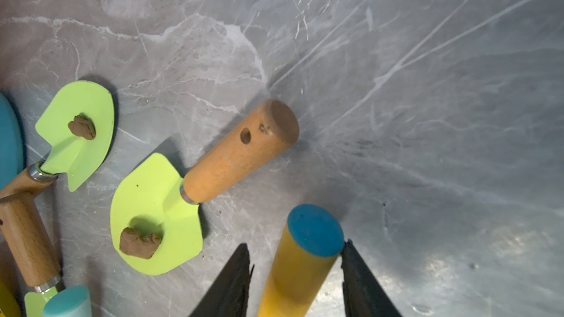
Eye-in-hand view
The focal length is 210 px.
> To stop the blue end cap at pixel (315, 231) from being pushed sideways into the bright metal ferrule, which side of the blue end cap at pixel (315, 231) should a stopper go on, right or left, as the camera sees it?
left
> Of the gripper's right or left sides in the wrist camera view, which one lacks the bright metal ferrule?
right
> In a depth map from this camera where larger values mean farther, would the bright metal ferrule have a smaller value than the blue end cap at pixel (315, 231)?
no
